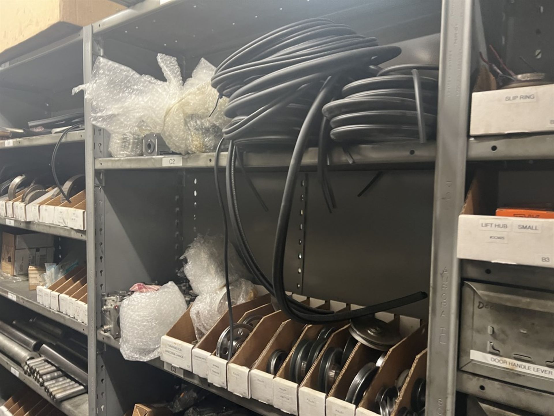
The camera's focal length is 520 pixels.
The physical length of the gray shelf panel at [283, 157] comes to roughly 86 cm.
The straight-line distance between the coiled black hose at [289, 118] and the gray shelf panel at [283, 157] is 13 cm.
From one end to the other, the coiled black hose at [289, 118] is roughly 71 cm.
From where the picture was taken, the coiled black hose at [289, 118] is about 130 cm away.
